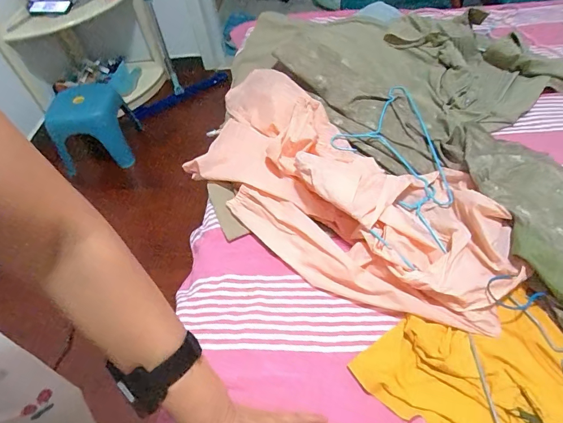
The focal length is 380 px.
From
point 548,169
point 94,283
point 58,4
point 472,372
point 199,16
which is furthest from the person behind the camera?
point 199,16

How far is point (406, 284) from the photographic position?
532mm

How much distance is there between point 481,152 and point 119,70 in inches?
69.48

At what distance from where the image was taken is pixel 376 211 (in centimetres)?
57.3

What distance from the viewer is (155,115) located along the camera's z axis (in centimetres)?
179.3

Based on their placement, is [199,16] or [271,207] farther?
[199,16]

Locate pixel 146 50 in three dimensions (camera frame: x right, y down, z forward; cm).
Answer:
(-66.2, -79.0, 184.2)

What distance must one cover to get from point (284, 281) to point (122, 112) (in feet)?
4.624

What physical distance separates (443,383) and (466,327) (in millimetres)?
84

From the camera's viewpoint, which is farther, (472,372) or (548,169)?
(548,169)

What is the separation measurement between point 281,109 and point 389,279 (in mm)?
415

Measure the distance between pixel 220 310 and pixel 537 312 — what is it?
0.451m

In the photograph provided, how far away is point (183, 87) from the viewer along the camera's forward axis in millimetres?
1865

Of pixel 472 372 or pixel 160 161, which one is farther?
pixel 160 161

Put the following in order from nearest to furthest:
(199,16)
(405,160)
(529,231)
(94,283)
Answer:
(94,283) < (529,231) < (405,160) < (199,16)

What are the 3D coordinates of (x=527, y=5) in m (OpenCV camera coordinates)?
(0.698, -0.584, 1.070)

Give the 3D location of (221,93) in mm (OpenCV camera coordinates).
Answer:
(-292, -580, 1843)

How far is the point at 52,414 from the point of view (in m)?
0.573

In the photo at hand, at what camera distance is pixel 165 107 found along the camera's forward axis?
181.3cm

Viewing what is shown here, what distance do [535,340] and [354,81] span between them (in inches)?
24.61

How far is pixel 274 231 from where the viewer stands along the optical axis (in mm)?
634

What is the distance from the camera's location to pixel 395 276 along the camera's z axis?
541mm

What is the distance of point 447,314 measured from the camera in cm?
52.2
